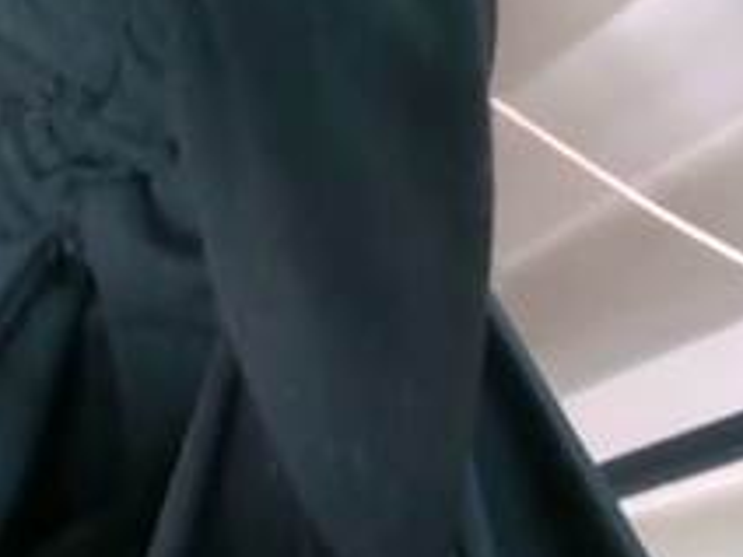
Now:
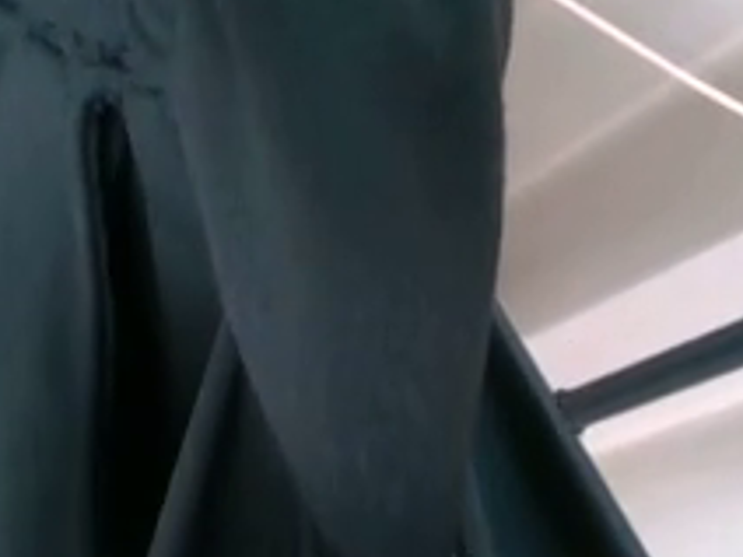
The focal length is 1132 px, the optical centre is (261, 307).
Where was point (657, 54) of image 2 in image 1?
[603, 169]
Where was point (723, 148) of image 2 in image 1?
[676, 259]
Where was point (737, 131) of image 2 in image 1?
[689, 243]
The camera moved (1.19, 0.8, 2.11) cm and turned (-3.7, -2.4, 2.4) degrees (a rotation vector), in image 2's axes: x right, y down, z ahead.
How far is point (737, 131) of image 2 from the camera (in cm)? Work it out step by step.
In image 1: (689, 243)
Lens distortion: small
Corrected for the turn = (689, 243) rotated by (3.7, 2.4, -2.4) degrees = (742, 148)
Parallax in y = 148 − 131 = 17 px
Pixels from centre = 148 − 307 = -159 px
Depth = (focal length × move down − pixels from centre × move ahead) / parallax = (1132 × 0.8 − (-159) × 2.11) / 17 = (905.6 − (-335.49)) / 17 = 1241.09 / 17 = 73.0 cm
